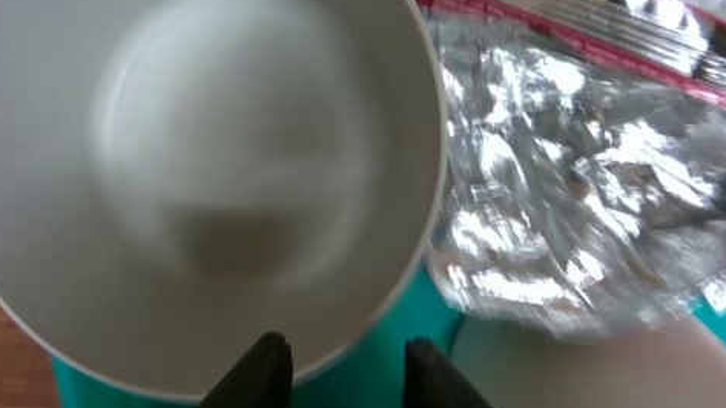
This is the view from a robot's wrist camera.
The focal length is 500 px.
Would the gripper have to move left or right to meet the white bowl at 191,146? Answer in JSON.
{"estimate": "left"}
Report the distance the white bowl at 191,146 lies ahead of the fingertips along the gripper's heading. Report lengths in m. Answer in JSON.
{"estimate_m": 0.076}
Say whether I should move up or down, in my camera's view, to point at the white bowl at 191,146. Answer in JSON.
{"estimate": "up"}
